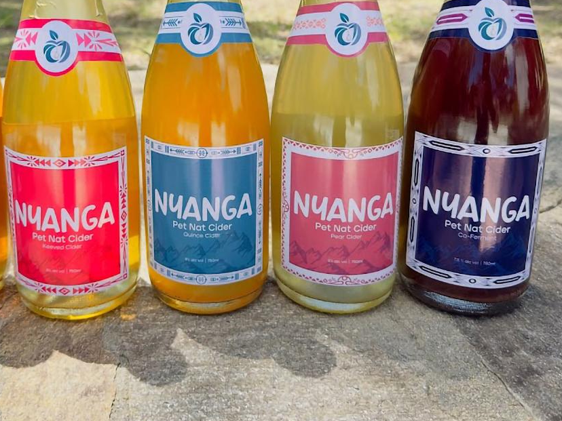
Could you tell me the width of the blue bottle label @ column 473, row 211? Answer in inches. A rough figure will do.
Around 3 inches, I'd say.

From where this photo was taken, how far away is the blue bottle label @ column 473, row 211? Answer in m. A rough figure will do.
0.46 meters or so.

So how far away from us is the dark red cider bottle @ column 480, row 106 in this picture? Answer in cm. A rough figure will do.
It's roughly 48 centimeters from the lens.

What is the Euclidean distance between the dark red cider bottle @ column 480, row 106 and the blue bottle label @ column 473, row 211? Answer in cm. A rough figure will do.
It's about 7 centimeters.

